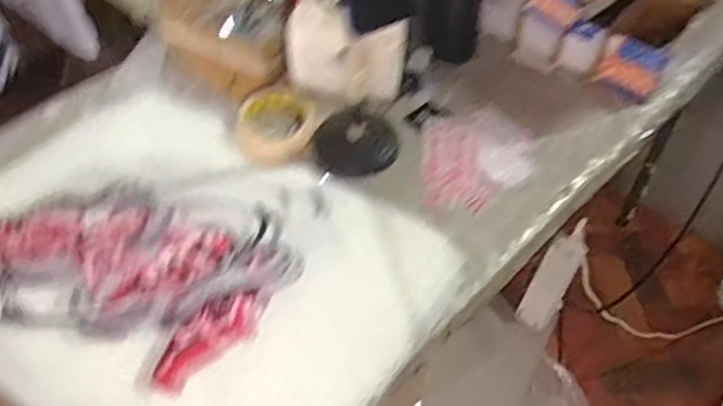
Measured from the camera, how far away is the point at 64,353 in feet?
2.271

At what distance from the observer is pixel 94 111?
94.5 centimetres

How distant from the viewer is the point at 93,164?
877 millimetres

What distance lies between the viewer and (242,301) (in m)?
0.722

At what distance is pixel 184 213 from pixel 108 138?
18.3 cm

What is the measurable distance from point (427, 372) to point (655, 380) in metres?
0.629

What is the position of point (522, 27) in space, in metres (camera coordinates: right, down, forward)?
(0.233, -0.254, 0.985)

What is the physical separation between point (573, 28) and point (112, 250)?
669mm

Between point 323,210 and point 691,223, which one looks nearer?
point 323,210

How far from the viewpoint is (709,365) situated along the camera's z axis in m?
1.489

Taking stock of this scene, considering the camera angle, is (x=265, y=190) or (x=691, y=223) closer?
(x=265, y=190)

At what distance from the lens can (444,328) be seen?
2.358 feet

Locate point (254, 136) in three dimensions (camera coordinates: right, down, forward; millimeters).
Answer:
(-140, -88, 897)

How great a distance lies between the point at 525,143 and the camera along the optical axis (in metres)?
0.883

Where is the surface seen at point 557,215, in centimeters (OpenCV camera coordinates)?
(24.1, 1.6, 83.5)

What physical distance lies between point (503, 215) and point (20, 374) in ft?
1.806

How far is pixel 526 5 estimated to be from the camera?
2.999 ft

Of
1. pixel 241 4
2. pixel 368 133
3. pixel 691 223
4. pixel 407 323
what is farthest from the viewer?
pixel 691 223

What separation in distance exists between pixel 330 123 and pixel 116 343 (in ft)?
1.195

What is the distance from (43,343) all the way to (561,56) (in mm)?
773

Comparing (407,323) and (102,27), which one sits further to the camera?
(102,27)

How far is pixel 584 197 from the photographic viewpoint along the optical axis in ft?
2.795

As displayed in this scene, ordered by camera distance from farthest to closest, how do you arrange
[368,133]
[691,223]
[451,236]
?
[691,223], [368,133], [451,236]
